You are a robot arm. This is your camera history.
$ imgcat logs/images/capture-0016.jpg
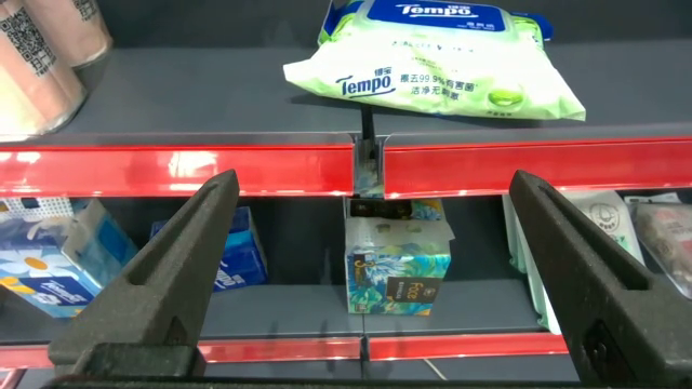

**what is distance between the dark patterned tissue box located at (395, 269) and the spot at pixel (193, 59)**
347 millimeters

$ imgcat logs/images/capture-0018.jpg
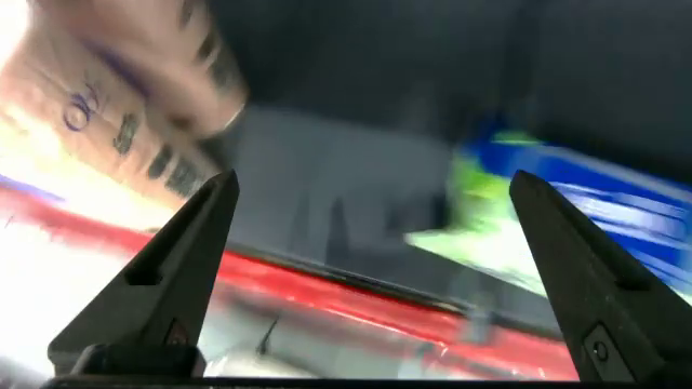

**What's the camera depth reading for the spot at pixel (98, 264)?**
347 millimeters

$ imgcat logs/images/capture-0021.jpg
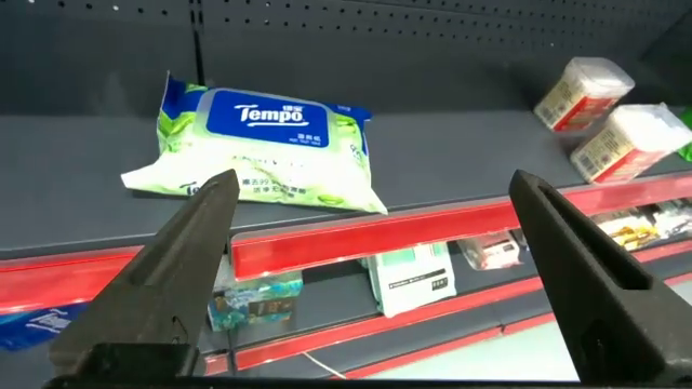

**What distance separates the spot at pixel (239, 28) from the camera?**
446 millimeters

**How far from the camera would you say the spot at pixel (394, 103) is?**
447 millimeters

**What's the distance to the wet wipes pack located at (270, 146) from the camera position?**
277 millimeters

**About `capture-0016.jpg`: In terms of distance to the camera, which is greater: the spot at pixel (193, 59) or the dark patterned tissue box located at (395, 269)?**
The dark patterned tissue box located at (395, 269)

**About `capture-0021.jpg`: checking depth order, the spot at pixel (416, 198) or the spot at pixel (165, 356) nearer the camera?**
The spot at pixel (165, 356)

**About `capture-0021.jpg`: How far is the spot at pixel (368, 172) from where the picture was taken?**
321 millimeters

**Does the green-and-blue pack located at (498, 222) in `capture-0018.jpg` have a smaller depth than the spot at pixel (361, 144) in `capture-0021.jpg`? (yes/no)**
Yes

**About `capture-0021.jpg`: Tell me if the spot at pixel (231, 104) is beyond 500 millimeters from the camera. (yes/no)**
No

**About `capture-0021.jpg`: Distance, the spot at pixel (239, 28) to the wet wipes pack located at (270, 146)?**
253 millimeters

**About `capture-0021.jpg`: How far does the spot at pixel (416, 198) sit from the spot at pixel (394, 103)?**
146 millimeters

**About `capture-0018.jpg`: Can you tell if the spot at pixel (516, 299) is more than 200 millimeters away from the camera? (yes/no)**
Yes

